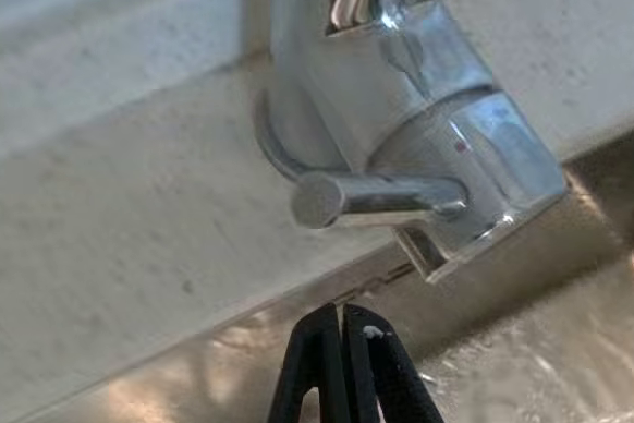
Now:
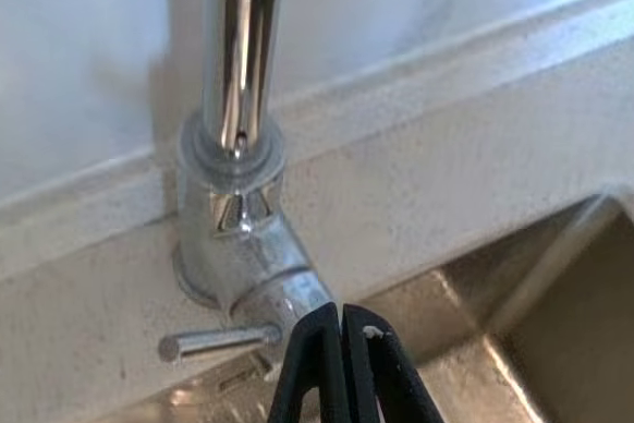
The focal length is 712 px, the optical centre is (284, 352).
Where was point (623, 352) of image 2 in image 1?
out of view
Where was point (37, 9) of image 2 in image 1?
out of view
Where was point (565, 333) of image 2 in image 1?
out of view
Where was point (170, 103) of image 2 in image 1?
out of view
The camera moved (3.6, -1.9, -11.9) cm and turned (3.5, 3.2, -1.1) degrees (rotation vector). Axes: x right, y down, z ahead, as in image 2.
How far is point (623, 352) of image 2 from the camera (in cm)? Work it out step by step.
In image 1: out of view, so can't triangulate
Depth by eye ~ 47.9 cm
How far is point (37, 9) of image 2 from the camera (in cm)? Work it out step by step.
In image 1: out of view, so can't triangulate
Depth by eye ~ 24.4 cm
